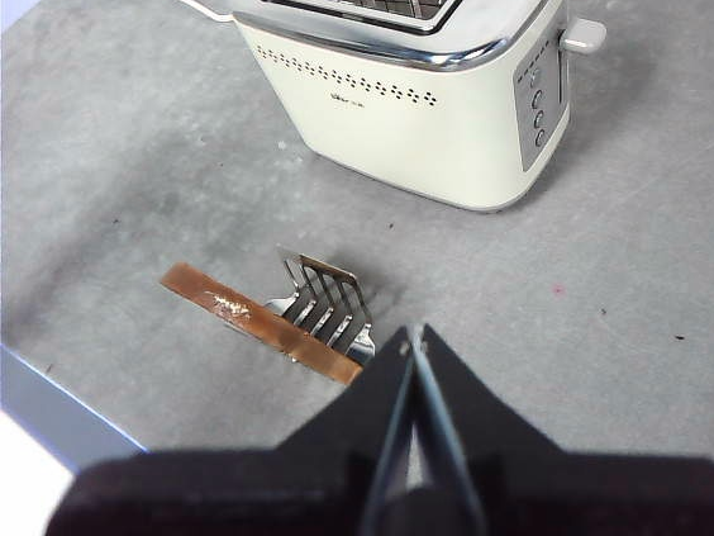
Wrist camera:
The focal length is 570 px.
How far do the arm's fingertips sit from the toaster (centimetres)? ~27.5 cm
